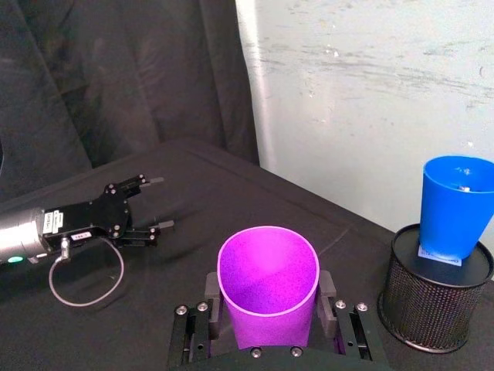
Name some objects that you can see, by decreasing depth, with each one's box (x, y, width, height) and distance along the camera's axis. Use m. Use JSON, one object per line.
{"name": "black mesh pen holder", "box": [377, 224, 117, 129], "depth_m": 0.275}
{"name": "blue cup", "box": [420, 156, 74, 104], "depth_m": 0.240}

